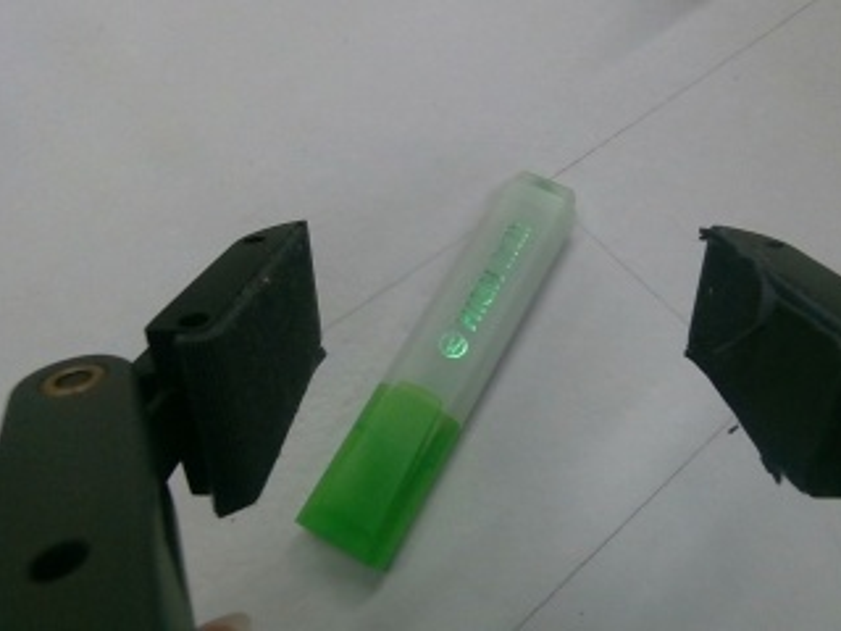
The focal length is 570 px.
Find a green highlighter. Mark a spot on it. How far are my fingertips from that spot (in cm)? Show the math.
Where the fingertips would meet: at (493, 291), depth ≈ 10.8 cm
Green highlighter: at (445, 372), depth ≈ 14.9 cm
Forward = object depth - fingertip depth = 14.9 - 10.8 = 4.1 cm
Right of the fingertips ≈ -1.1 cm
Down from the fingertips ≈ 1.9 cm
Total distance = √(forward² + right² + down²) = √(4.1² + (-1.1)² + 1.9²) = 4.7 cm
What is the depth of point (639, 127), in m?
0.204
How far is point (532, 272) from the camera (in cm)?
16.4
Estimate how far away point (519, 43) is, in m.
0.224
